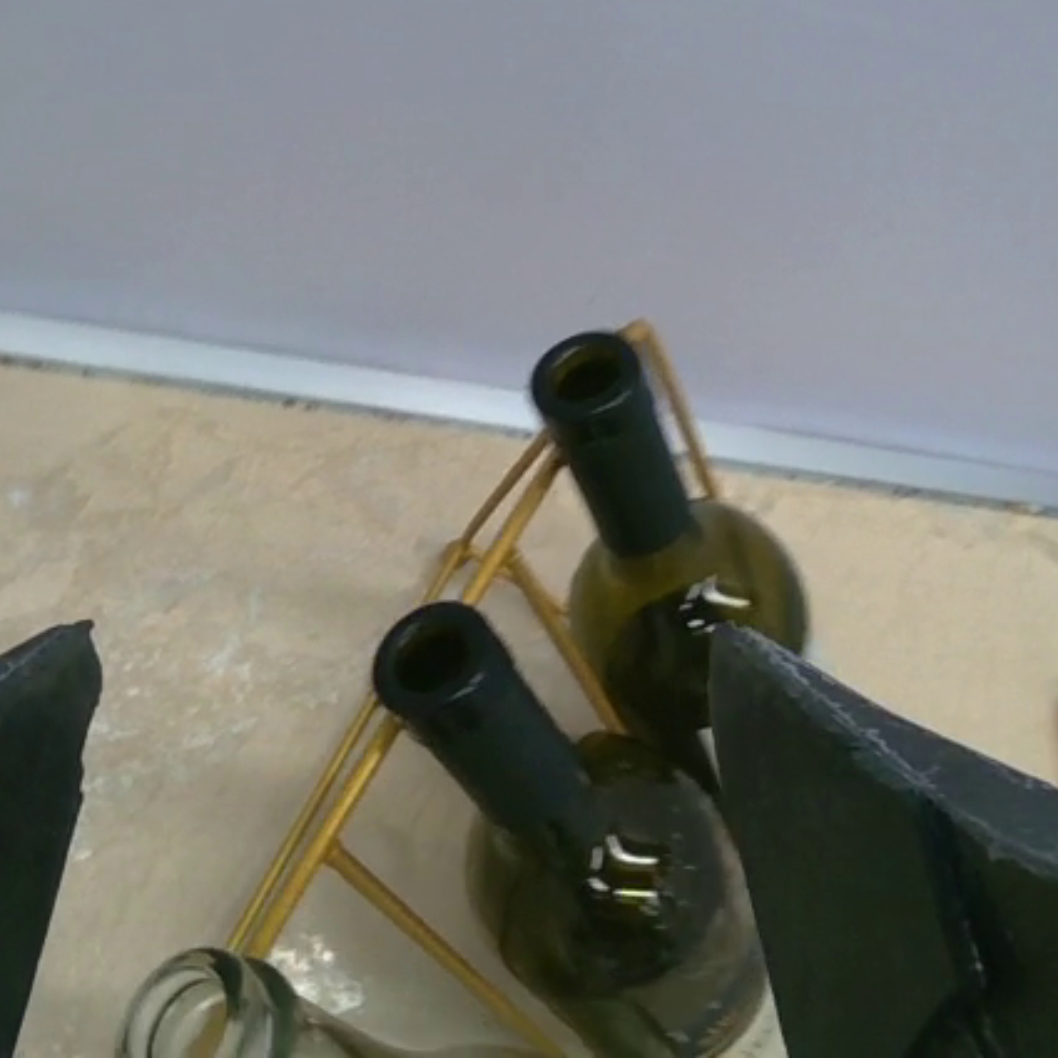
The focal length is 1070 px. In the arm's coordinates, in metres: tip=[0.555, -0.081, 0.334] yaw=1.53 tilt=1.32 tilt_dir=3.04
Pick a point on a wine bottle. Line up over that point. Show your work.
Wine bottle: pixel (220, 1006)
Spot straight below the gripper: (230, 877)
Gap right in the image ≈ -0.015 m
Gap up in the image ≈ -0.045 m
Image right, in the arm's axes = (cos(yaw), sin(yaw)) = (cos(1.53), sin(1.53)) = (0.041, 0.999)
Image up, in the arm's axes = (-sin(yaw), cos(yaw)) = (-0.999, 0.041)
Move = gap right * image right + gap up * image up = -0.015 * (0.041, 0.999) + (-0.045) * (-0.999, 0.041) = (0.044, -0.017) m
Goal = tip + move = (0.555, -0.081) + (0.044, -0.017) = (0.599, -0.098) m
Length of the move = sqrt(0.044^2 + (-0.017)^2) = 0.047 m
Lined up before the move (within 0.02 m)? 0.047 >= 0.02, so no
